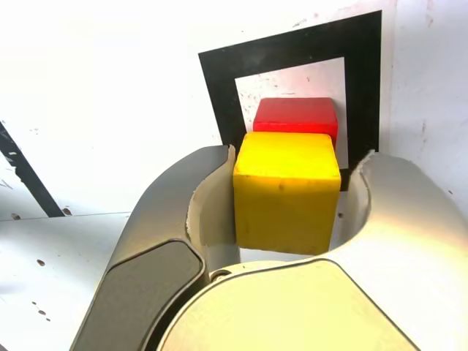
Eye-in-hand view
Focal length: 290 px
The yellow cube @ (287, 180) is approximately 1.6 in in width.
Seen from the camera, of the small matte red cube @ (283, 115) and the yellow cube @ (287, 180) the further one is the small matte red cube.
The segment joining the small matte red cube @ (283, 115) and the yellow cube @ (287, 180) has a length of 2.0 in.
